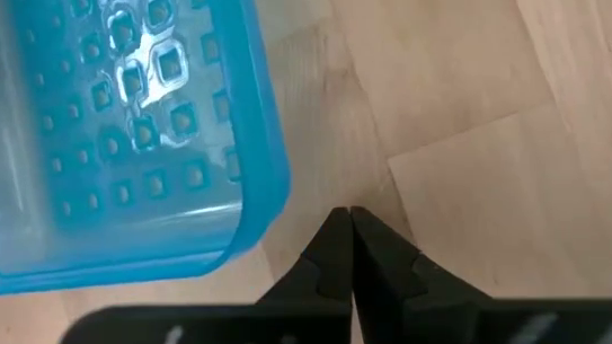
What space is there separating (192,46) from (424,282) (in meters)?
0.102

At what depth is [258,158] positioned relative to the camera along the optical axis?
117mm

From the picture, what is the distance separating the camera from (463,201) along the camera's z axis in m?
0.105

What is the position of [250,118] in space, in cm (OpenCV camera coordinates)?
(-1.7, -1.7, 11.6)

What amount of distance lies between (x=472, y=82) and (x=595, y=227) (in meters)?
0.051

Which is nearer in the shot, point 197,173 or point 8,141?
point 197,173

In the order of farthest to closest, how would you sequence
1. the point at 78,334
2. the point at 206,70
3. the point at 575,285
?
the point at 206,70, the point at 575,285, the point at 78,334

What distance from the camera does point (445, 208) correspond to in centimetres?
10.7

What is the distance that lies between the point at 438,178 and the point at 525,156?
0.079 ft

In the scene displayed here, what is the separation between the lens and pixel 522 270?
3.99 inches

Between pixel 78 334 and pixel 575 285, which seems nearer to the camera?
pixel 78 334

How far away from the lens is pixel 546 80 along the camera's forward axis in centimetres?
9.7

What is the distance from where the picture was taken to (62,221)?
0.144 meters

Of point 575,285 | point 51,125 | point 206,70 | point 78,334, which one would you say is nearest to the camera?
point 78,334

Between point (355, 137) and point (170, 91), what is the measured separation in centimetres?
6.4

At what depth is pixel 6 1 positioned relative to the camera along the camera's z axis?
0.471 ft

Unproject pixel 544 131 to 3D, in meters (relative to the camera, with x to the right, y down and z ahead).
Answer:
(0.066, -0.011, 0.098)

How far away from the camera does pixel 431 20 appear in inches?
4.14

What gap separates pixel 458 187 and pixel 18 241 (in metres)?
0.168

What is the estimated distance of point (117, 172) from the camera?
13.4 cm

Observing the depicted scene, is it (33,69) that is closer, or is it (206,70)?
(206,70)

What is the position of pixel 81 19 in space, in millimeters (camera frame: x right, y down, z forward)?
(-81, -55, 133)

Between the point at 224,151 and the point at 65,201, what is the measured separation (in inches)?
2.80
